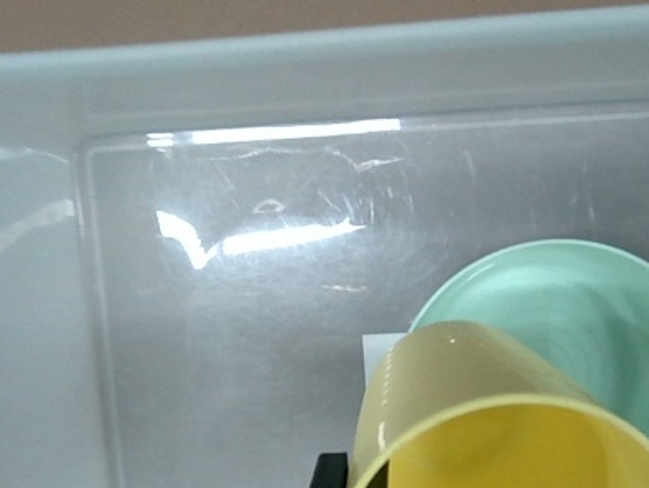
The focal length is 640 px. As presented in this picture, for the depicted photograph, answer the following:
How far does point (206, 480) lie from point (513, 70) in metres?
0.222

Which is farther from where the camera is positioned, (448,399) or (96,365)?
(96,365)

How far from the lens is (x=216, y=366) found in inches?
11.50

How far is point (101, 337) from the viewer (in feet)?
0.980

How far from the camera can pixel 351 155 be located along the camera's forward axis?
276mm

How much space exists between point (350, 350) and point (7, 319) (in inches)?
5.29

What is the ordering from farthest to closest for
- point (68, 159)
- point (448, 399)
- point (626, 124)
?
point (68, 159)
point (626, 124)
point (448, 399)

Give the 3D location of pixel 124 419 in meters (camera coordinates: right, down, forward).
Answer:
(-0.092, 0.081, 0.301)

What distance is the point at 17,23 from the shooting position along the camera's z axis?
0.298m

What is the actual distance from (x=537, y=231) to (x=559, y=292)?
28 mm

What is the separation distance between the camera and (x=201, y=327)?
292 millimetres

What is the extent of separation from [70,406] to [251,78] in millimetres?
166

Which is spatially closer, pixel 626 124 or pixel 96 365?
pixel 626 124

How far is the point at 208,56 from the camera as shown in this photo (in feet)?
0.614

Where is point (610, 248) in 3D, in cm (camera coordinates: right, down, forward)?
(11.6, 0.2, 24.8)

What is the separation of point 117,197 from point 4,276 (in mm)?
62

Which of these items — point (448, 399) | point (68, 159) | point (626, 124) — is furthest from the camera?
point (68, 159)

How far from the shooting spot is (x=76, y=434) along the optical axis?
0.286 m

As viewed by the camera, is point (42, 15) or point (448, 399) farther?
point (42, 15)

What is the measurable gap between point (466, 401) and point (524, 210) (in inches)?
6.17

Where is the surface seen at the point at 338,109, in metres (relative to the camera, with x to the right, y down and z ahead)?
(0.006, -0.054, 0.264)

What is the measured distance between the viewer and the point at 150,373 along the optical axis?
297 millimetres

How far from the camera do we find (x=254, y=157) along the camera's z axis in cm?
28.3
